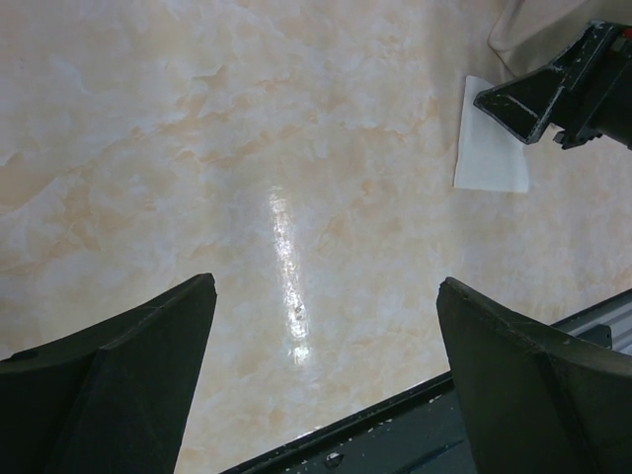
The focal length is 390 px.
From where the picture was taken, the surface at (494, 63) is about 0.421 metres away.
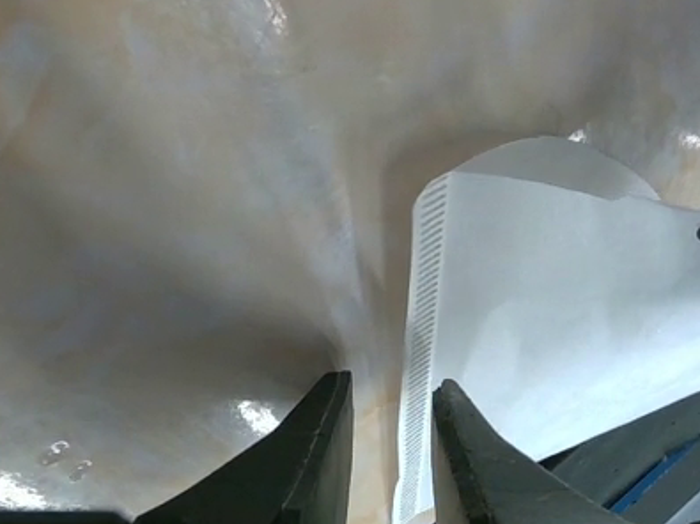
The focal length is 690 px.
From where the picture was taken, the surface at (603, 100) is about 0.149 metres away.
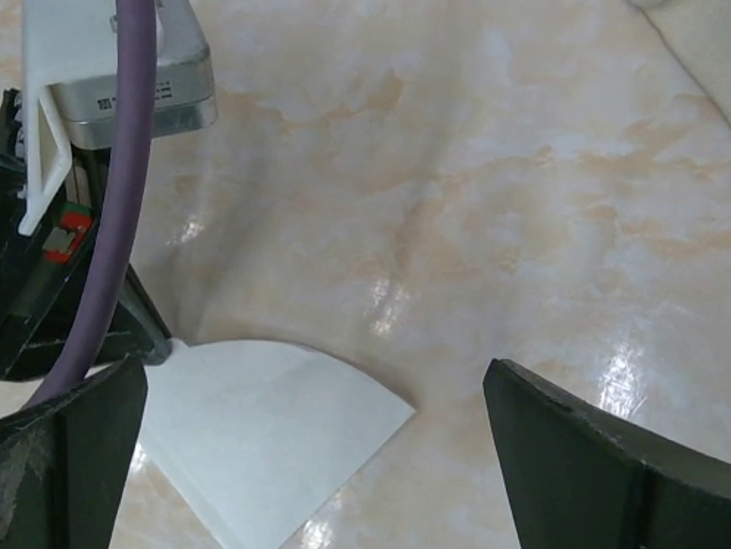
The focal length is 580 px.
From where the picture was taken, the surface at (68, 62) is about 0.139 metres away.
